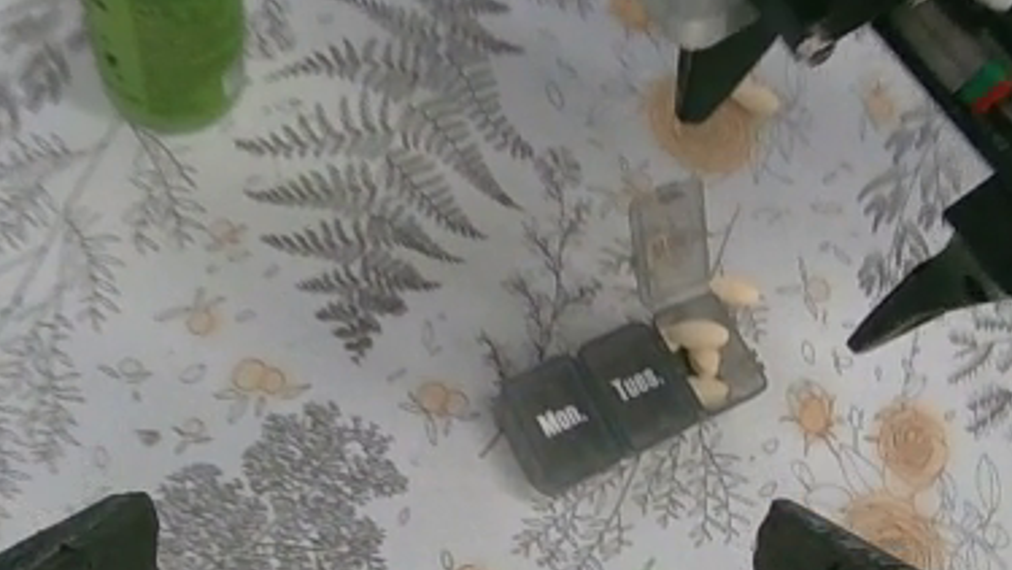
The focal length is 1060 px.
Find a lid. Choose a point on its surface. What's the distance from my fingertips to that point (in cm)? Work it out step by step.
Where the fingertips would meet: pixel (449, 525), depth ~ 14.9 cm
Lid: pixel (670, 236), depth ~ 33.8 cm
Ahead = object depth - fingertip depth = 33.8 - 14.9 = 18.9 cm
Right of the fingertips ~ 6.9 cm
Down from the fingertips ~ -6.8 cm
Distance = sqrt(ahead**2 + right**2 + down**2) = sqrt(18.9**2 + 6.9**2 + (-6.8)**2) = 21.2 cm
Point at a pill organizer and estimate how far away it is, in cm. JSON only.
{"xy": [586, 411], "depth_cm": 33.2}
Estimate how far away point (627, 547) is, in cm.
34.4
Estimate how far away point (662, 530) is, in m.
0.35
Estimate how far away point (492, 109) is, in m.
0.39
